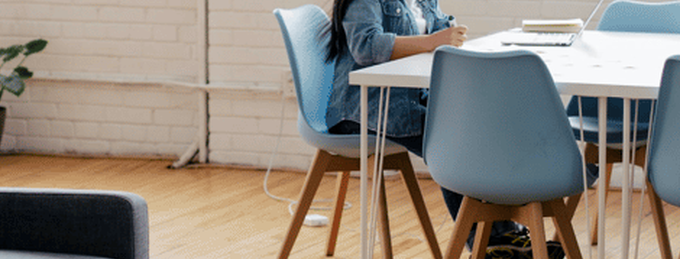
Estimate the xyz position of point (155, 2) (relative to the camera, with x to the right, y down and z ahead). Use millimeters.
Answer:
(-816, -563, 6741)

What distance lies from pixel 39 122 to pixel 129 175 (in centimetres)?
79

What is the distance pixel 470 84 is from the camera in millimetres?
3630

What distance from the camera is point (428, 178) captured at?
249 inches

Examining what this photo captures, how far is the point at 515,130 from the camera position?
3618 mm

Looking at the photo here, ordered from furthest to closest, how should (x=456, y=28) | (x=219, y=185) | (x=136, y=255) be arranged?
(x=219, y=185) > (x=456, y=28) > (x=136, y=255)

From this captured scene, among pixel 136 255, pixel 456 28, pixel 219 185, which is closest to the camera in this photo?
pixel 136 255

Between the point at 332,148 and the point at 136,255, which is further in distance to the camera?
the point at 332,148

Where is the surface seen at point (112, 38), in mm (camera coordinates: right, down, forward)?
(-1025, -410, 6849)

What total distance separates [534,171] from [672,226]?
1.91 metres

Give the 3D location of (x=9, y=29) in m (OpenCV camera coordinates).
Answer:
(-1.52, -0.46, 6.98)

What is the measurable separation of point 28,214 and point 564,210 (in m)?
1.35

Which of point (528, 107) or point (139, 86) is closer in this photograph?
point (528, 107)

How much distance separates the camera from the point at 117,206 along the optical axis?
310 cm

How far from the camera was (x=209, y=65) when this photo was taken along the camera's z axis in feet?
21.9

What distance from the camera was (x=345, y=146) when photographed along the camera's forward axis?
4473mm

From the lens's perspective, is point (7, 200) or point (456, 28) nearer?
point (7, 200)

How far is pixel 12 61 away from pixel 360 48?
3.18m

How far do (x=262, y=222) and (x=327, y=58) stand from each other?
120cm

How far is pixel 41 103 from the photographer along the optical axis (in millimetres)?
7048

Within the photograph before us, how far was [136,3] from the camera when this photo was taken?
677 cm

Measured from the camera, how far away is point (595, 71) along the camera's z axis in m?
3.86

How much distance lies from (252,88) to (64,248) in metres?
3.47
